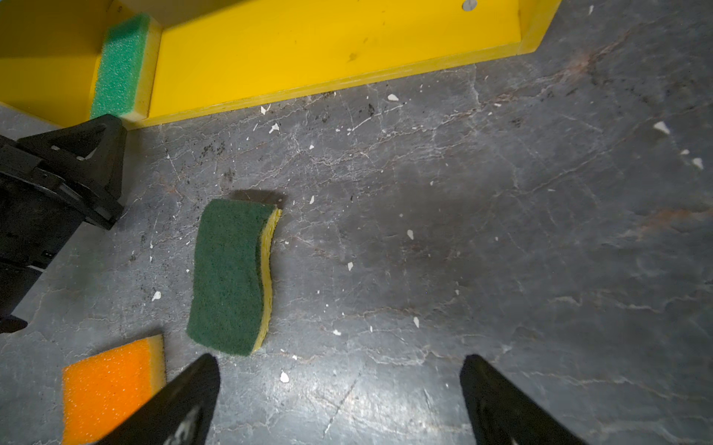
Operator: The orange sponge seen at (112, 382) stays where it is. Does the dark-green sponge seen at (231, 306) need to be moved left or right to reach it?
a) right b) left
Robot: b)
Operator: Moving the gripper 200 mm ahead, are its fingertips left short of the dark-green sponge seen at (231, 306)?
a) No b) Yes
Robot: a)
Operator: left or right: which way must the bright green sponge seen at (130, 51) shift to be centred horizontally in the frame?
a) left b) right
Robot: b)
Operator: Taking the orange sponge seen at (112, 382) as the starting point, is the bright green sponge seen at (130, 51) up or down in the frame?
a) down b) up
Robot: b)
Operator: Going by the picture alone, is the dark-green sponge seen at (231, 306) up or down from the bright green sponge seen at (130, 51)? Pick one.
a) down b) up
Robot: a)
